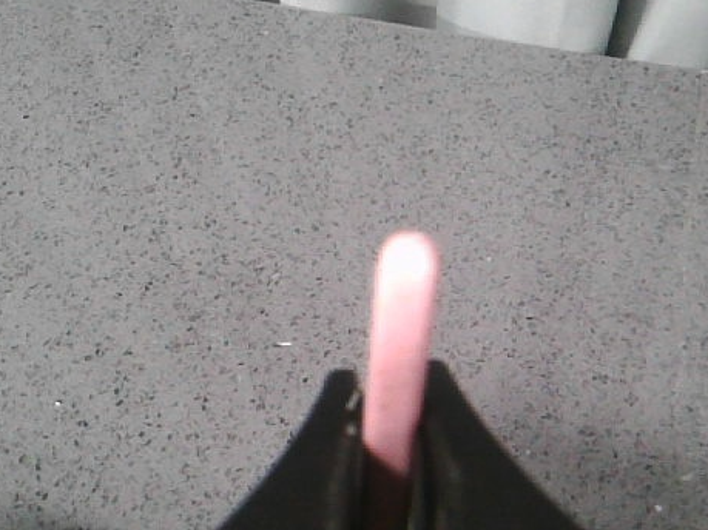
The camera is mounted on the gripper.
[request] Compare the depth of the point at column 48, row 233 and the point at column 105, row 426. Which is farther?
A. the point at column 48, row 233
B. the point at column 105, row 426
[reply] A. the point at column 48, row 233
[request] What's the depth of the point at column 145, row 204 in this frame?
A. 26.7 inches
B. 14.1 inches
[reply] B. 14.1 inches
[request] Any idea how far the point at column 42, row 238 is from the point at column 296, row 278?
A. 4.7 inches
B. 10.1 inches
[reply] A. 4.7 inches
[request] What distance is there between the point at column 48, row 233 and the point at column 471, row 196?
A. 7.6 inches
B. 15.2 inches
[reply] A. 7.6 inches
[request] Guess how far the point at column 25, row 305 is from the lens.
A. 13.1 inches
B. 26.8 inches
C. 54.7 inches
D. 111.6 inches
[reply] A. 13.1 inches
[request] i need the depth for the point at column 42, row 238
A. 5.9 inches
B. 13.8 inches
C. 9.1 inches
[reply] B. 13.8 inches
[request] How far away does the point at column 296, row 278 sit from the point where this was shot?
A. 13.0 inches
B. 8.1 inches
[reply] A. 13.0 inches
